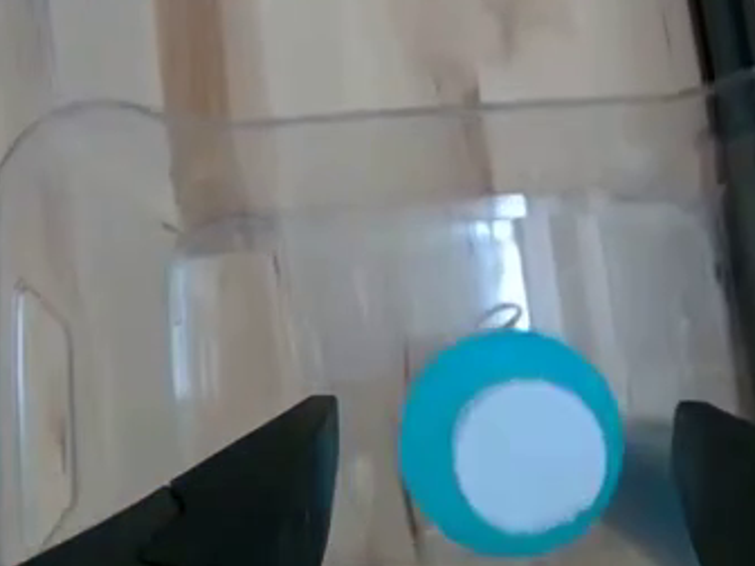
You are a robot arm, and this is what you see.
Input: Fingertips to the light blue bottle seen at (511,443), what's the distance (inches)?
Output: Approximately 1.1 in
